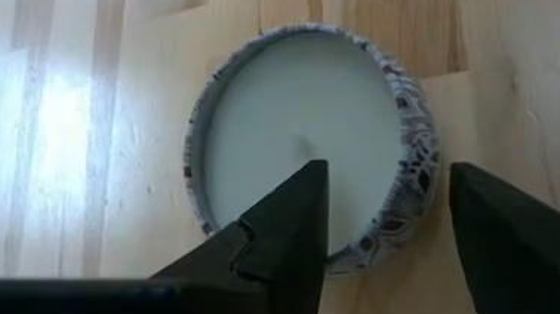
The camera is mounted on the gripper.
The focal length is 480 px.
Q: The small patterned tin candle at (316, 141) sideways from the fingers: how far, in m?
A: 0.018 meters left or so.
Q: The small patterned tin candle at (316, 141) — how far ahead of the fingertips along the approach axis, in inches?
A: That'd be 0.3 inches.
